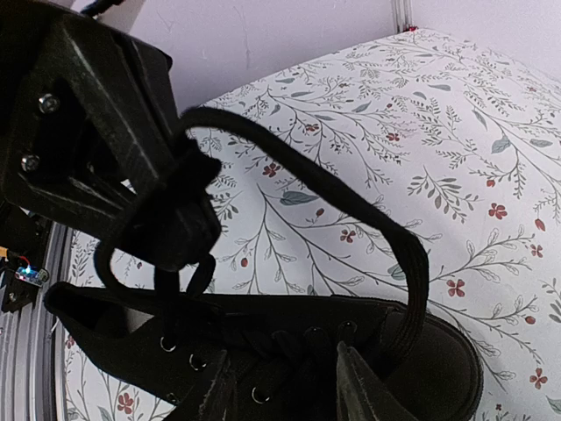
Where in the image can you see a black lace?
(351, 197)

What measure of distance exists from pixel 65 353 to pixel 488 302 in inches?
13.18

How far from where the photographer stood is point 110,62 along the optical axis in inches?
2.65

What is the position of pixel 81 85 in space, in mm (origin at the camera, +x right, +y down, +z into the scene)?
(-53, -32, 61)

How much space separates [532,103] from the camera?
0.266 metres

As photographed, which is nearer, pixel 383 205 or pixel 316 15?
pixel 383 205

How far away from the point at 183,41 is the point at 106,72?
0.459 meters

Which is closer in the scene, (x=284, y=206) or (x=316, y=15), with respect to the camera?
(x=284, y=206)

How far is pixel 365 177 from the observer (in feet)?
0.821

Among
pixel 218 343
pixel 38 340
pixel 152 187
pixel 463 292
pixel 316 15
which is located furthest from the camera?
pixel 316 15

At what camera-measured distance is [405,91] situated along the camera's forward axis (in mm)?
332

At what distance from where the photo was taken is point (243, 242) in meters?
0.235

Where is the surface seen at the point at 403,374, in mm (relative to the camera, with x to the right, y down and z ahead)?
(53, 71, 108)

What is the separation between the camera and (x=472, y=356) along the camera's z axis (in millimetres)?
105

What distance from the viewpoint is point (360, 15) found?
512 mm

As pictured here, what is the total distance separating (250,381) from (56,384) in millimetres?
206

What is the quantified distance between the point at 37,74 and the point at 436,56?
1.645 ft

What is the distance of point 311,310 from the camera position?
0.147 m

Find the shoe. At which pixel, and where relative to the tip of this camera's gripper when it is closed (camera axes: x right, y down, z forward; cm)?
(105, 338), offset (-9.8, 1.8, 4.0)
